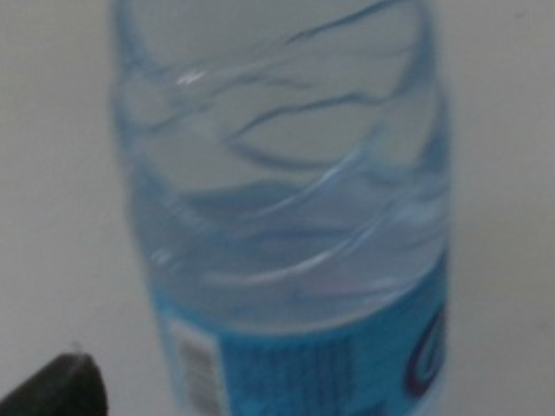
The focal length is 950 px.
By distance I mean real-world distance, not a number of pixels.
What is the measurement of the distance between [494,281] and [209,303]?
4.43 inches

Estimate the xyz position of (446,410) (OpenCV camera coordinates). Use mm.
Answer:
(40, 48, 227)

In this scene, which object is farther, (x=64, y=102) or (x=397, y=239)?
(x=64, y=102)

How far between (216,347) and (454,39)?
0.22m

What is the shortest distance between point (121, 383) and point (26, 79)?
0.544 feet

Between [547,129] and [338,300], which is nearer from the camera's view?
[338,300]

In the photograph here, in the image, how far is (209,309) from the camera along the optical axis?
173 mm

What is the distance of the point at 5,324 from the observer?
0.888ft

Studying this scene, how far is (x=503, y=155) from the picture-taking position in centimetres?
30.3

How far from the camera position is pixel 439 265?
183 mm

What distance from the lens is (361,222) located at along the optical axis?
6.38 inches

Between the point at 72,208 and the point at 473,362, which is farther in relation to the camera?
the point at 72,208

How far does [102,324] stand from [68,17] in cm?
18.5

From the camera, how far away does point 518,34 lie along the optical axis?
361 millimetres

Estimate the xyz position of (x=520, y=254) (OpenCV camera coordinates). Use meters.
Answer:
(0.068, 0.013, 0.266)

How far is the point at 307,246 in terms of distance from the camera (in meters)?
0.16

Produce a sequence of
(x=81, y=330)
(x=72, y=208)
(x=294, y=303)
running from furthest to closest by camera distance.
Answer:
(x=72, y=208) → (x=81, y=330) → (x=294, y=303)

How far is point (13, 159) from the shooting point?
13.10 inches

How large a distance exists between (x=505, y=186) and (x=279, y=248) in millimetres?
146

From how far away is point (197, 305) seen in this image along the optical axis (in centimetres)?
17.4

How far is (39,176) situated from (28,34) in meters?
0.10

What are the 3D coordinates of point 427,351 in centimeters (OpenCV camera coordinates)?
(3.1, 2.9, 19.4)

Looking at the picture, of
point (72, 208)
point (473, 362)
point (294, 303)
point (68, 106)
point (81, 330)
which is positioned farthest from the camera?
point (68, 106)
